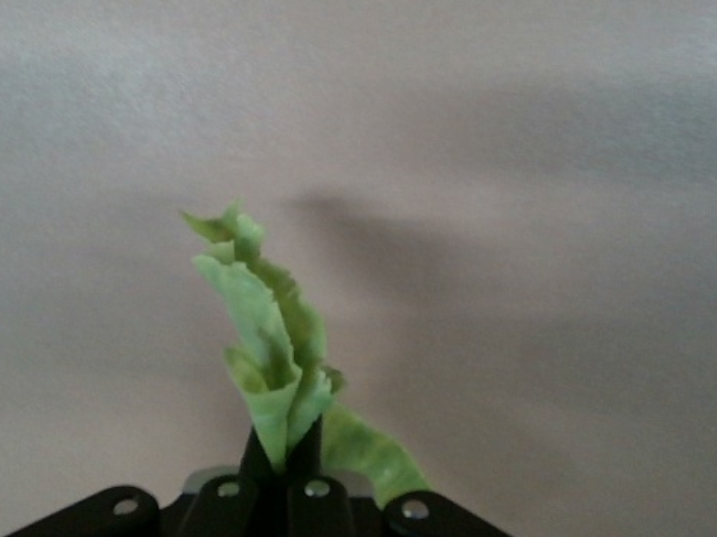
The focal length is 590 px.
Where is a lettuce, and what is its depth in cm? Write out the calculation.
Pixel: (283, 378)
Opposite edges: (240, 392), (324, 337)
Apparent span = √((324 − 240)² + (392 − 337)²) = 100 px
True span ≈ 2.5 cm
Depth = focal length × true span / apparent span = 590 × 2.5 / 100 = 14.8 cm
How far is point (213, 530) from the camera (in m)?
0.10
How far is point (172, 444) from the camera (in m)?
0.25
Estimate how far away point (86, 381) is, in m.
0.25
